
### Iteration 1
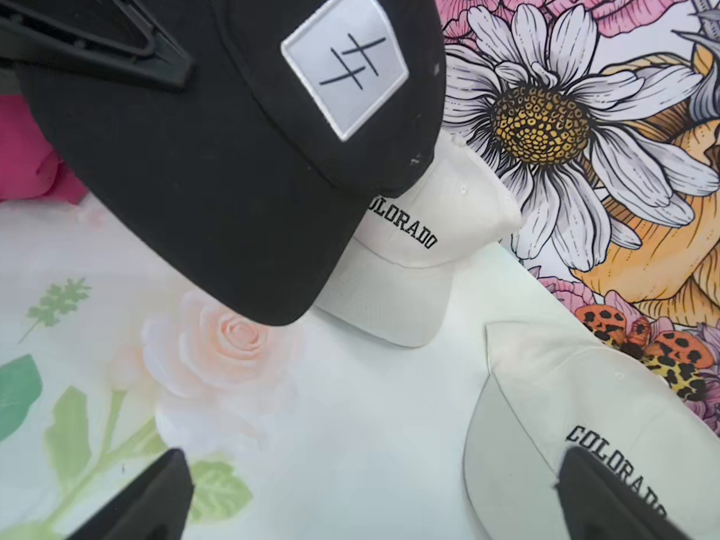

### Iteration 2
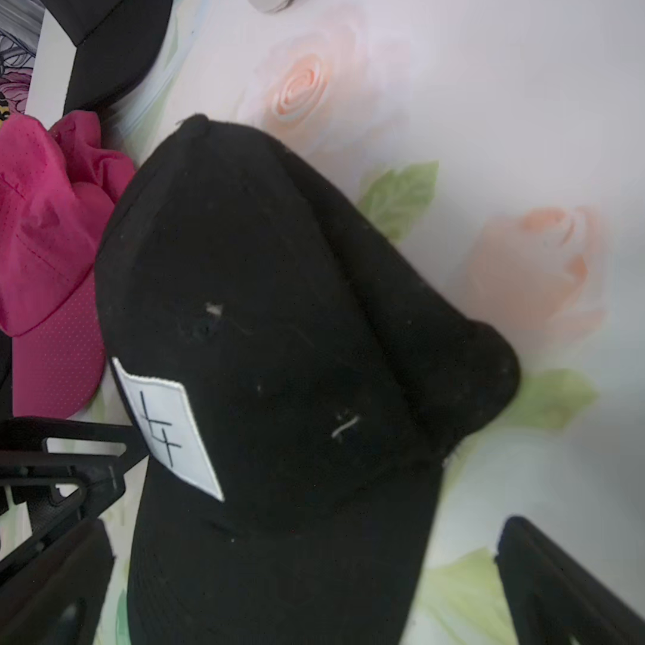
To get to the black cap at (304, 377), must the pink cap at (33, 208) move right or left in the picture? right
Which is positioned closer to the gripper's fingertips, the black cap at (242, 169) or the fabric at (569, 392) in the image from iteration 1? the black cap
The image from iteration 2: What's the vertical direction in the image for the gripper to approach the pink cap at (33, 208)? up
